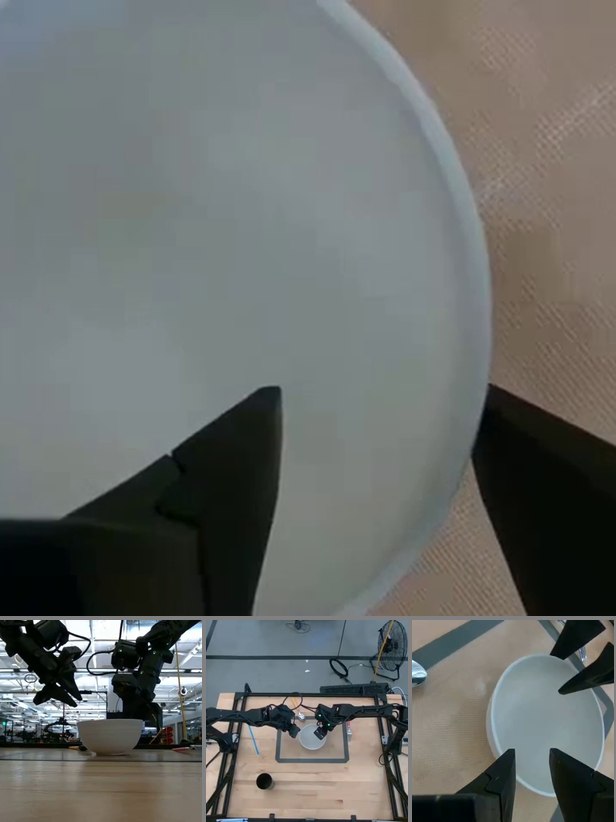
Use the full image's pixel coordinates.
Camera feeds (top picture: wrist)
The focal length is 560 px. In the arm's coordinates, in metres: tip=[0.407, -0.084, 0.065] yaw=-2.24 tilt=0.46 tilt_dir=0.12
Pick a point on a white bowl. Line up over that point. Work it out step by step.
White bowl: pixel (180, 256)
Where the gripper would land: (391, 389)
Gap right in the picture: about -0.064 m
Gap up in the picture: about 0.032 m
Picture right, in the arm's axes = (cos(yaw), sin(yaw)) = (cos(-2.24), sin(-2.24)) = (-0.620, -0.784)
Picture up, in the arm's axes = (-sin(yaw), cos(yaw)) = (0.784, -0.620)
Move = gap right * picture right + gap up * picture up = -0.064 * (-0.620, -0.784) + 0.032 * (0.784, -0.620) = (0.065, 0.030) m
New position = tip + move = (0.407, -0.084) + (0.065, 0.030) = (0.472, -0.054) m
Distance to move = sqrt(0.065^2 + 0.030^2) = 0.072 m
Lined up already (within 0.02 m)? 0.072 >= 0.02, so no
